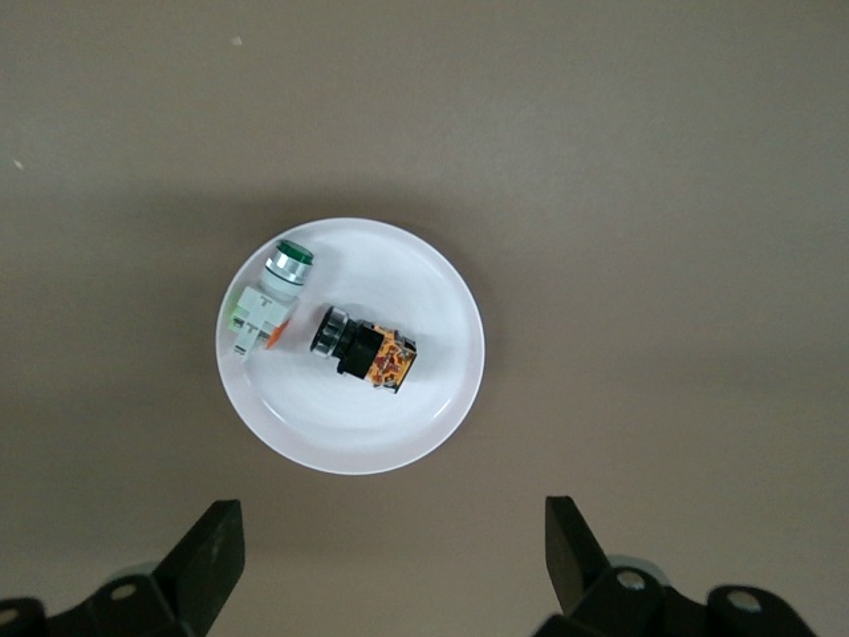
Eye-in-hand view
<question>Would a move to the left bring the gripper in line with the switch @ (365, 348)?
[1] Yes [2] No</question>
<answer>1</answer>
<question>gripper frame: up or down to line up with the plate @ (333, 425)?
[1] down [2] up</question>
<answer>1</answer>
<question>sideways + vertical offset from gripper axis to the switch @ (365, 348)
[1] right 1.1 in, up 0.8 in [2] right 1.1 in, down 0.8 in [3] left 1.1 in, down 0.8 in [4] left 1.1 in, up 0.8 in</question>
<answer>4</answer>
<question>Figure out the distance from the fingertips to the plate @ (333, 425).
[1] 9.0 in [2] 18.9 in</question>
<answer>1</answer>
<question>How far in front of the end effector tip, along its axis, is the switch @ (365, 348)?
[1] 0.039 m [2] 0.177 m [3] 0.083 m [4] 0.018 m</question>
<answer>2</answer>
